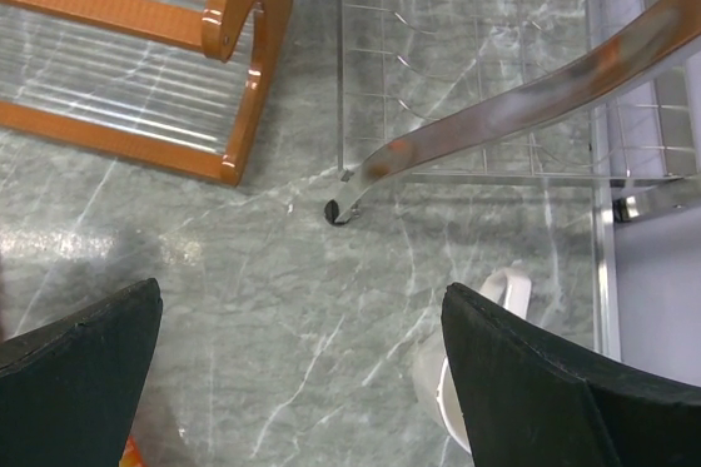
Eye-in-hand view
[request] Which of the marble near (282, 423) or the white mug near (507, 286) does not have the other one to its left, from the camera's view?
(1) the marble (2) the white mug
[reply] (1)
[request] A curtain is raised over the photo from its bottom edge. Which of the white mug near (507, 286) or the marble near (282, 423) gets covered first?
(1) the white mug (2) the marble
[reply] (2)
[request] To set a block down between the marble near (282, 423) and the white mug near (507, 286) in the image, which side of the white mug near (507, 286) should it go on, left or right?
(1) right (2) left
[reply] (2)
